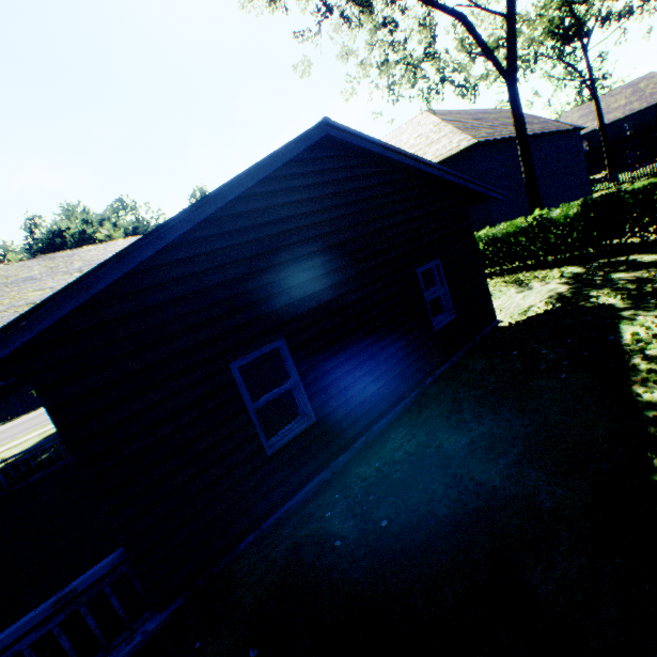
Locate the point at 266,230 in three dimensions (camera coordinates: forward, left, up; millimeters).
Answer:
(5644, 1030, 1628)

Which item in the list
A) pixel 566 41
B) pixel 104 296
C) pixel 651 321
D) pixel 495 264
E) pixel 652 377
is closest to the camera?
pixel 104 296

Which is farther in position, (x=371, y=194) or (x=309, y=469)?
(x=371, y=194)

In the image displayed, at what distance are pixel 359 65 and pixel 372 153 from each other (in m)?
16.6

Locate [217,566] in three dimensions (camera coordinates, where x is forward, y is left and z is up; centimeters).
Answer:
(480, 155, -332)

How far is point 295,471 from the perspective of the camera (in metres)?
5.72

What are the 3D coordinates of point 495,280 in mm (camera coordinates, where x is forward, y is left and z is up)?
(13487, -6569, 1898)

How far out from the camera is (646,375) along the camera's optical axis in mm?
4791

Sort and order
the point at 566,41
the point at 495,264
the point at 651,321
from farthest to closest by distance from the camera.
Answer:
the point at 566,41, the point at 495,264, the point at 651,321

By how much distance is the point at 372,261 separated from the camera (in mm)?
7159

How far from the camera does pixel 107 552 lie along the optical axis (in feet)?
20.1

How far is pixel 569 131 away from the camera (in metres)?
27.6

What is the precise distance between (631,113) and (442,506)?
210 feet

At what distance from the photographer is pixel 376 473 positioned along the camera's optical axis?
533cm

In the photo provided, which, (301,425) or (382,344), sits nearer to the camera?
(301,425)

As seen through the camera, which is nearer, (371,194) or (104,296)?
(104,296)

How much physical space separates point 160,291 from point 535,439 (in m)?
5.33

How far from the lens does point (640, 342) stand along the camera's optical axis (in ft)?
18.9

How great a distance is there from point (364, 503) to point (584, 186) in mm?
36847

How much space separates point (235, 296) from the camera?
206 inches

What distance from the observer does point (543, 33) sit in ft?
105

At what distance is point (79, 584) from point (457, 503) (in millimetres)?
4436

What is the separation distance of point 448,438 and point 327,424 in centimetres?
207
